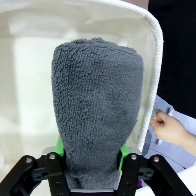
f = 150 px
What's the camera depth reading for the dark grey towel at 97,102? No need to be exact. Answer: Roughly 9 centimeters
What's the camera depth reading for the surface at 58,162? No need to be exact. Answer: Roughly 9 centimeters
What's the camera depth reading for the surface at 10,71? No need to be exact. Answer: Roughly 20 centimeters
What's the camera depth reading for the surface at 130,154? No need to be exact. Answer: Roughly 10 centimeters
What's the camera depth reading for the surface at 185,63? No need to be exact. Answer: Roughly 29 centimeters
